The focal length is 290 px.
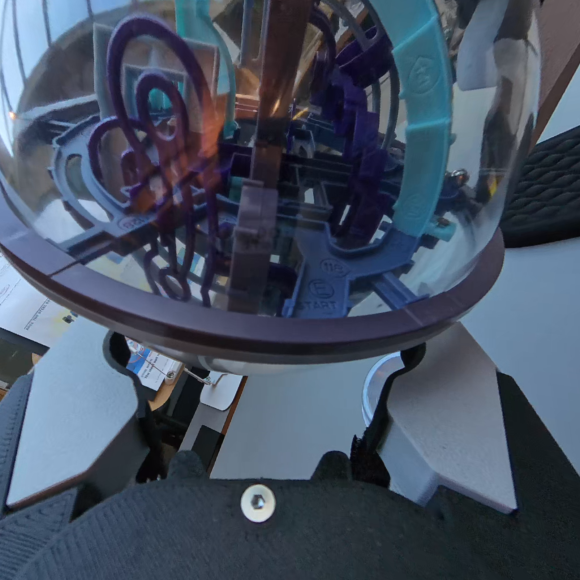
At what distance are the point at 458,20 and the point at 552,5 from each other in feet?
0.121

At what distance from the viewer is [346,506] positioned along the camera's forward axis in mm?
49

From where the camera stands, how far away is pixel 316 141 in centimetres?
7.5

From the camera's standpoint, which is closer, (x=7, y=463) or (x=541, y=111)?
(x=7, y=463)

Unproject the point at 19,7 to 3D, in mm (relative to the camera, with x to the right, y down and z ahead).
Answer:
(-58, -61, 60)

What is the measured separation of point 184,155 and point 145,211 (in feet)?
0.052

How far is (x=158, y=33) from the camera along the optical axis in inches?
2.41

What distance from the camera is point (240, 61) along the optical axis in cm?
6.5

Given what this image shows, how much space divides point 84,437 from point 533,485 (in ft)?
0.303

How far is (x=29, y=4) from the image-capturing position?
60 mm

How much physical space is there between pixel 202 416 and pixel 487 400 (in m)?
0.643

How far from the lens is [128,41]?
2.41 inches

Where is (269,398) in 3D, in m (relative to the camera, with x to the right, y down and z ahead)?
(-0.037, 0.181, 0.473)

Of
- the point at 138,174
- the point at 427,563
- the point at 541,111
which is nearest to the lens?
the point at 427,563

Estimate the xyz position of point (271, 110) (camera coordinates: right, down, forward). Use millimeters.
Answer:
(-5, -41, 68)

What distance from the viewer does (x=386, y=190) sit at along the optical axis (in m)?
0.079

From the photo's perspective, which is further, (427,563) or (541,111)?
(541,111)

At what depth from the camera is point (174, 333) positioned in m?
0.059

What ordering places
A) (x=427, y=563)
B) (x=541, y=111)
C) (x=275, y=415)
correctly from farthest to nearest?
(x=275, y=415), (x=541, y=111), (x=427, y=563)

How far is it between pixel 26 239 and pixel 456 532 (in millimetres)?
105

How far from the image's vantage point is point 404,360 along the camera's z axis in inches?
4.09

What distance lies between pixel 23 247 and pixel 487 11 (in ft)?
0.405
